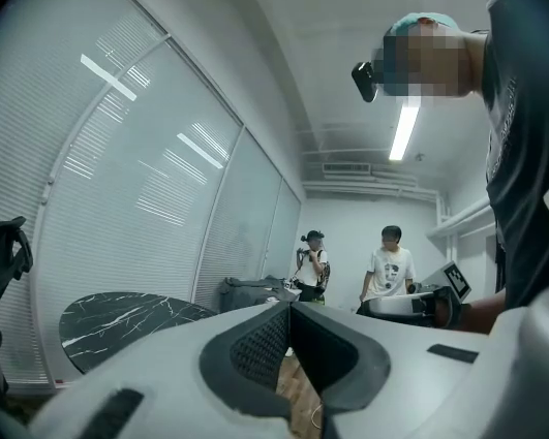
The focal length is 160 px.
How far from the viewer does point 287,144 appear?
2.40 metres

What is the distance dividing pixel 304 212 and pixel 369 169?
1578mm

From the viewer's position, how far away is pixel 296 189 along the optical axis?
2927mm

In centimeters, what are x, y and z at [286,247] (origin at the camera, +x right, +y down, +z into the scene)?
(22.3, 51.1, 280.6)

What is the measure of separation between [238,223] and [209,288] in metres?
0.69

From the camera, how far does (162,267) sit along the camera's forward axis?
916mm

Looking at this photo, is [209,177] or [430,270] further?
[430,270]

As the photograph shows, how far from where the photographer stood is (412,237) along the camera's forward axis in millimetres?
2423

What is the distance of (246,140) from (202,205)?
854 millimetres

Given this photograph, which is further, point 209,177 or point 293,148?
point 293,148

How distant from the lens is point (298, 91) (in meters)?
1.89

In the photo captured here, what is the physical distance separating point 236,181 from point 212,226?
505 mm

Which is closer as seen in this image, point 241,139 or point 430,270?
point 241,139

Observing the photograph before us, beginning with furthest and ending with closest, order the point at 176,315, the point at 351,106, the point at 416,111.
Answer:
the point at 351,106 → the point at 416,111 → the point at 176,315

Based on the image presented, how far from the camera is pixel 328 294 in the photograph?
103.96 inches

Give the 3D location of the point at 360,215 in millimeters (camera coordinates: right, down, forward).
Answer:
(1767, -96, 2943)

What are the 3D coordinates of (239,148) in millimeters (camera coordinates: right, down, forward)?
(-356, -711, 1480)

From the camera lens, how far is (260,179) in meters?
1.88

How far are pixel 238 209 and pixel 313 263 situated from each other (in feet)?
3.62

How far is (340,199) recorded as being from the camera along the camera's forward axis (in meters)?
3.20

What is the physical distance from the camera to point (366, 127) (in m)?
2.08

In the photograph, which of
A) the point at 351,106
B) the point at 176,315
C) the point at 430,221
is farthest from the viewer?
the point at 430,221

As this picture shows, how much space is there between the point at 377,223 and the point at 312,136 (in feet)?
6.98
